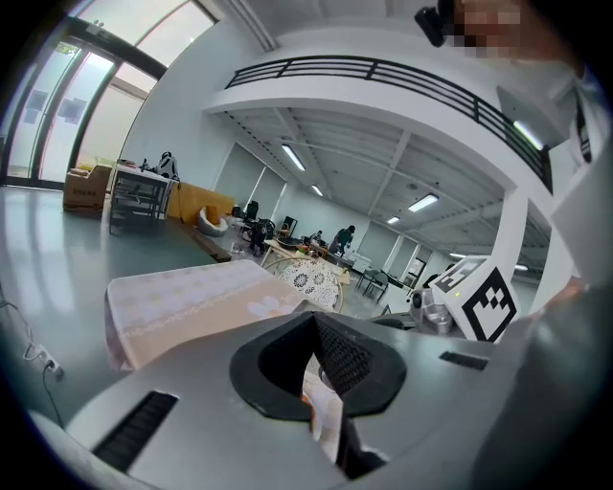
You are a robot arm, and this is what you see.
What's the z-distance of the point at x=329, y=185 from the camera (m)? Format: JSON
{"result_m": 4.75}

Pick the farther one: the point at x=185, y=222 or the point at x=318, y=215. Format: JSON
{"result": "point at x=318, y=215"}

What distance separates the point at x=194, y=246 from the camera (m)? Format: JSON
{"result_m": 1.78}

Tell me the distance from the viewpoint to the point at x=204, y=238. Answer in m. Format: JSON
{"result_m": 2.49}

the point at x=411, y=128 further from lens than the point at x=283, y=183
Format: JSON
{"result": false}

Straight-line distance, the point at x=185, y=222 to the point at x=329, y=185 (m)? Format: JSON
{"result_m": 4.38}

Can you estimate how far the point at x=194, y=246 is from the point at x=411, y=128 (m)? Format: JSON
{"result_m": 3.03}

